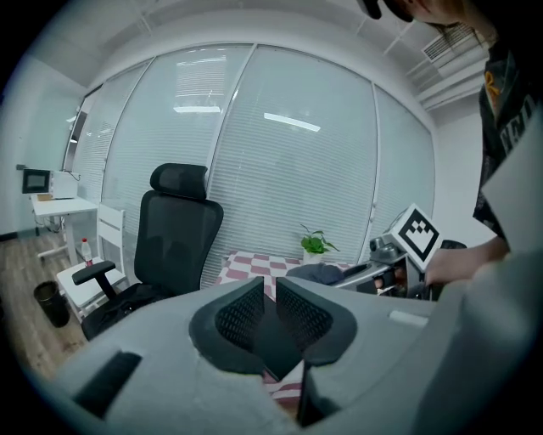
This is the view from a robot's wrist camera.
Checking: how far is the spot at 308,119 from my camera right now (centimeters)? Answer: 71 cm.
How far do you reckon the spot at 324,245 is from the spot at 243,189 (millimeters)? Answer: 561 mm.
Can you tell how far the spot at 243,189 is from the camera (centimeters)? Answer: 73 cm.
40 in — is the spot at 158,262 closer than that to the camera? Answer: Yes.
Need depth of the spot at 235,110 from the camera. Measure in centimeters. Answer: 68 cm.
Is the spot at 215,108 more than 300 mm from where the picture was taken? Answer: Yes.
